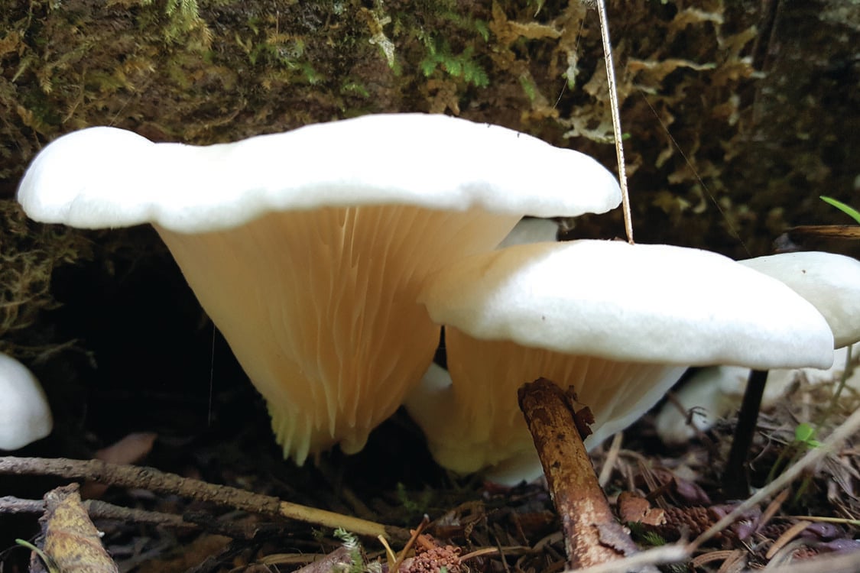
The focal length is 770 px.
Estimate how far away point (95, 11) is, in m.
0.147
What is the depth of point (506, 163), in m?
0.113
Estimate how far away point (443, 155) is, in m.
0.109
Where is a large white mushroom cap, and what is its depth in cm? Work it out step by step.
Position in the image: (319, 243)
Endpoints: (22, 205), (616, 205)
Span in the image = 616 - 22 = 594 px
Actual span ~ 9.5 cm
Distance = focal length * actual span / span in the image = 770 * 9.5 / 594 = 12.3 cm
